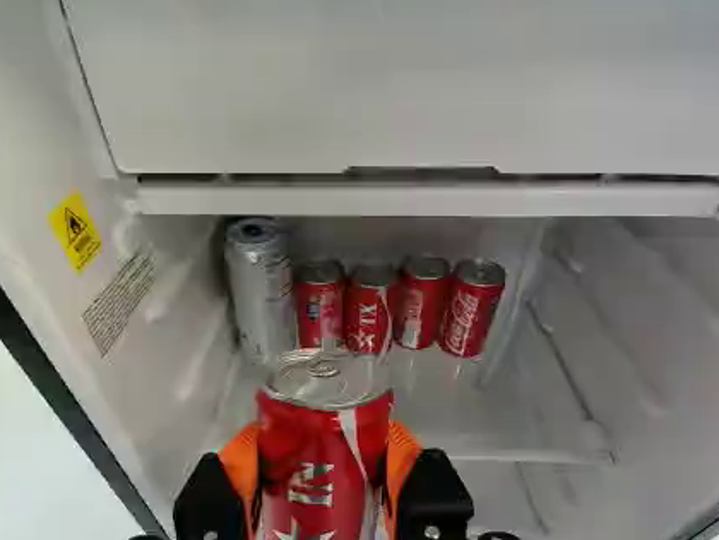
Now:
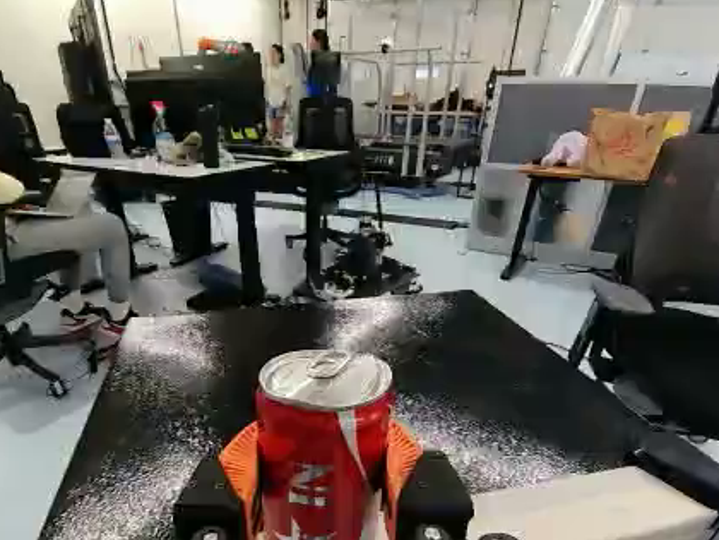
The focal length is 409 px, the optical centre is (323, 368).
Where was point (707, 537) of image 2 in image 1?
out of view
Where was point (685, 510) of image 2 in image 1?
out of view
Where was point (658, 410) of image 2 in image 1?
out of view
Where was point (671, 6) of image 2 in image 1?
out of view
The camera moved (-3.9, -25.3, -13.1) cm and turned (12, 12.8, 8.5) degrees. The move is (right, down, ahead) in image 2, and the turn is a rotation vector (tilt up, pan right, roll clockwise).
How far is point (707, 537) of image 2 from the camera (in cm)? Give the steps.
Same point in image 1: out of view, so can't triangulate
Depth by eye ~ 27.4 cm
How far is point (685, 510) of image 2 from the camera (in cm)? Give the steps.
Same point in image 1: out of view, so can't triangulate
Depth by eye ~ 26.6 cm
